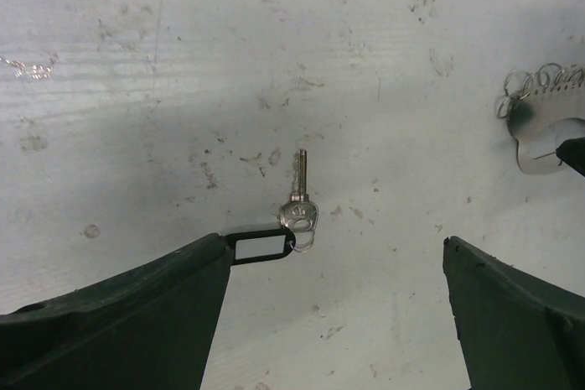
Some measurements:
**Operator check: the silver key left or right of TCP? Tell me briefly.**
Hmm, left.

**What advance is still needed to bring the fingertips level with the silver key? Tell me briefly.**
2.3 inches or so.

